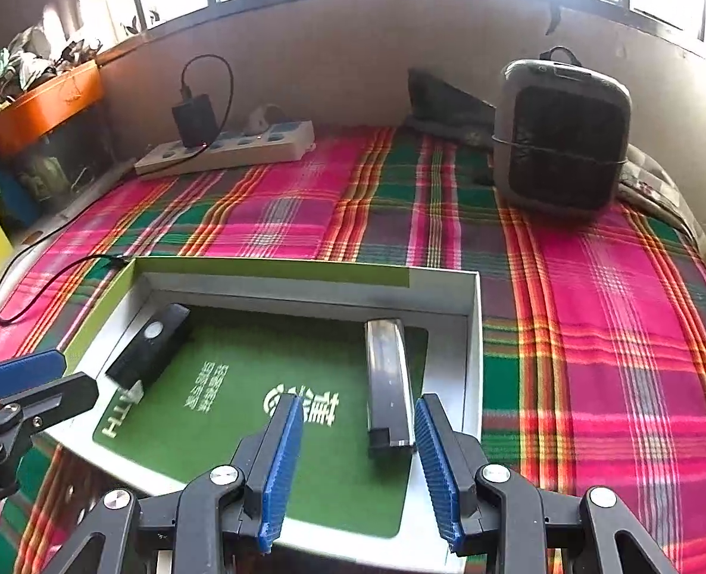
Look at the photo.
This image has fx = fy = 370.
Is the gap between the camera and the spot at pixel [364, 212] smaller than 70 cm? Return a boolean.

True

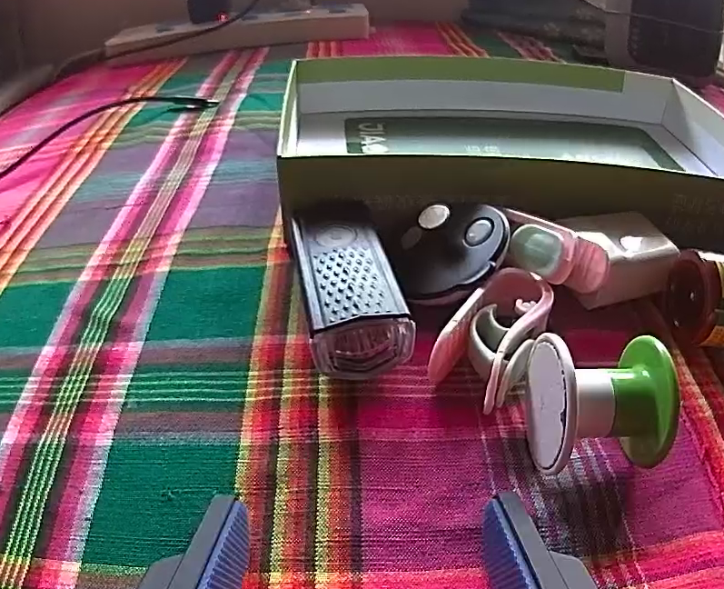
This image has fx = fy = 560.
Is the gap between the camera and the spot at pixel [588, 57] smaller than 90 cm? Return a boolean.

True

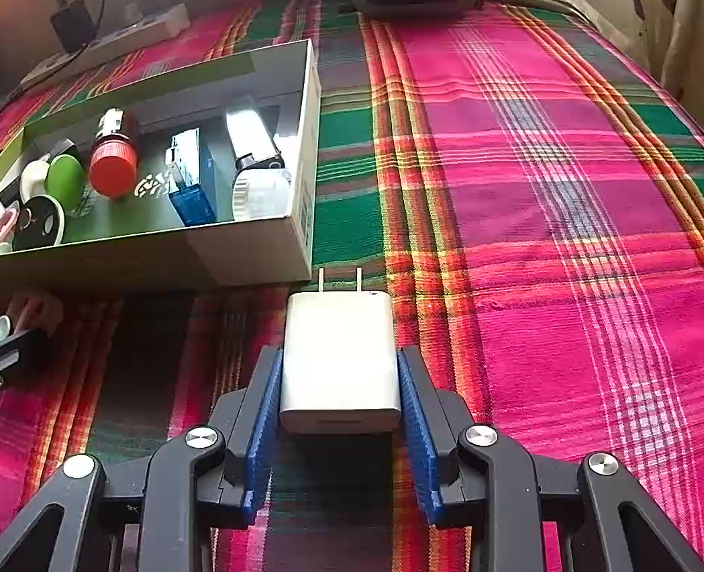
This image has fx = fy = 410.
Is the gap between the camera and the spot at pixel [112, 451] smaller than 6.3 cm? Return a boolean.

False

